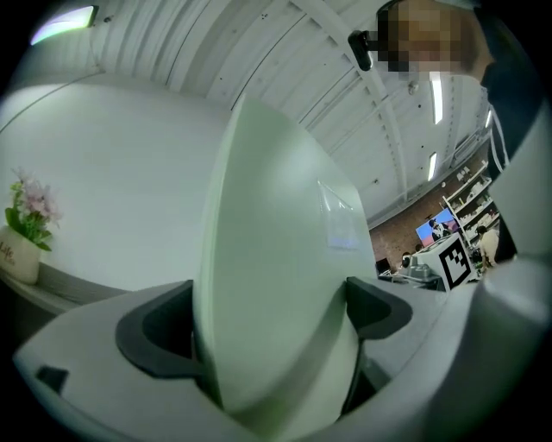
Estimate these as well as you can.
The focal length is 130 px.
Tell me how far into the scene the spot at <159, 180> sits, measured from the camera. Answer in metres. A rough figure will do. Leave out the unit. 0.3
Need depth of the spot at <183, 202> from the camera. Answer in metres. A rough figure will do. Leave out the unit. 0.4
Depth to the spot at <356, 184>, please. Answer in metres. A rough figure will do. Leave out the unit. 2.9
